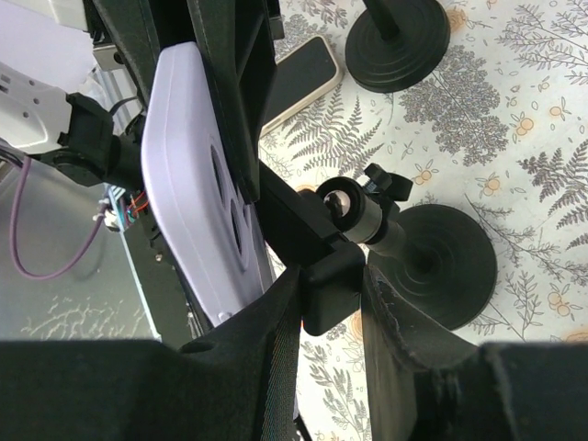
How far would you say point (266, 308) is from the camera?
3.91 inches

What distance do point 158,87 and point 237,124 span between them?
25 mm

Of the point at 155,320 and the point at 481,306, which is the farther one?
the point at 155,320

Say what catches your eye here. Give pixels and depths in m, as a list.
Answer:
- stand [443,266]: 0.319 m

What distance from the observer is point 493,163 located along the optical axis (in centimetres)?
33.2

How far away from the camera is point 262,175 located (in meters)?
0.16

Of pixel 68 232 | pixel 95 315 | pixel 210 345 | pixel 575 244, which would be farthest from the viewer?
pixel 68 232

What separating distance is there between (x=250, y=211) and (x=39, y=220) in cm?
70.8

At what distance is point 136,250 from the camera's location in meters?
0.56

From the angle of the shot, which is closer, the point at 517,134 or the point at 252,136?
the point at 252,136

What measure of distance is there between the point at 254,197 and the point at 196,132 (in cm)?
4.2

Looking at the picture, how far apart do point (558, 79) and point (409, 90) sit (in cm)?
13.4

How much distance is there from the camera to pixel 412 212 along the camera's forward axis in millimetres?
354

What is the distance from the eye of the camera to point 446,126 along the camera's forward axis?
0.36 m

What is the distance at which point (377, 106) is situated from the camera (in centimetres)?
41.1

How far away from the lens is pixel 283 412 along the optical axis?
0.292ft

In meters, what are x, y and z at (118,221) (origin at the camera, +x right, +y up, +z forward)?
(-0.248, -0.002, 0.595)

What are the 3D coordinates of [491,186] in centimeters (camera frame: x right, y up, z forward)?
(17.1, 2.9, 32.9)
